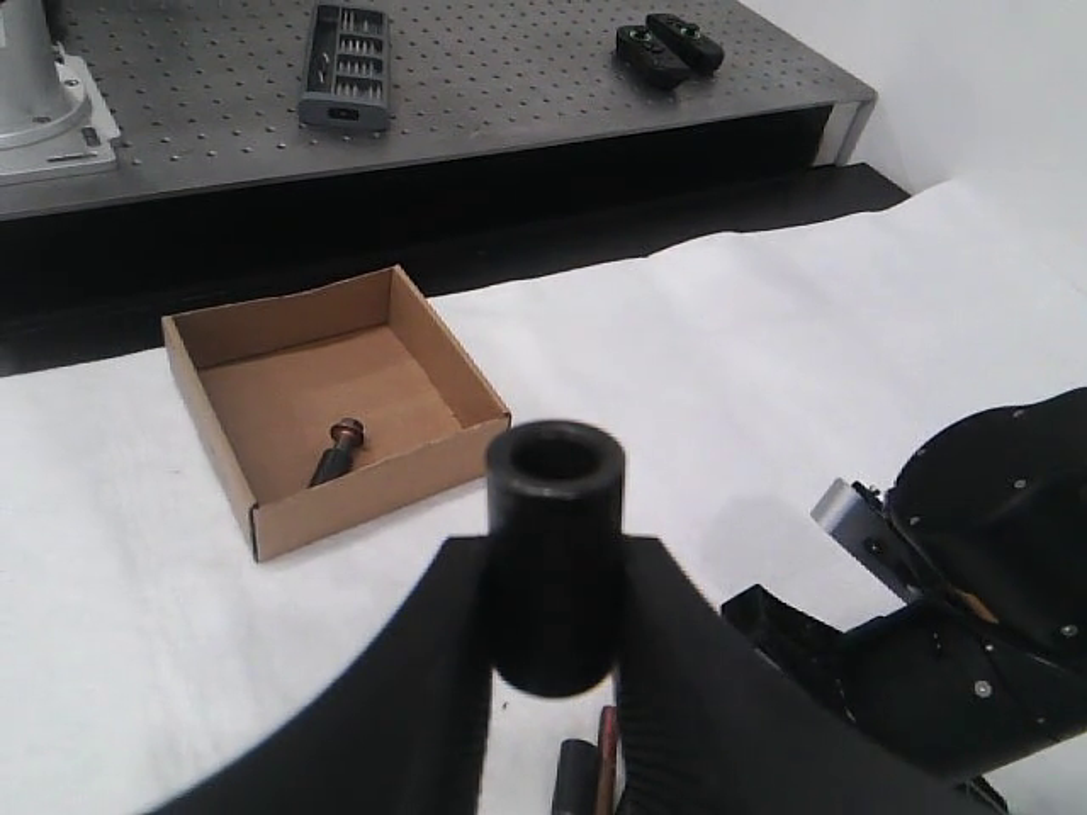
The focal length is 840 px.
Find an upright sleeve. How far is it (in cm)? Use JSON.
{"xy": [556, 511], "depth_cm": 9.9}
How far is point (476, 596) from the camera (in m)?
0.098
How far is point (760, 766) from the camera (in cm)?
6.5
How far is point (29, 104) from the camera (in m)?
0.551
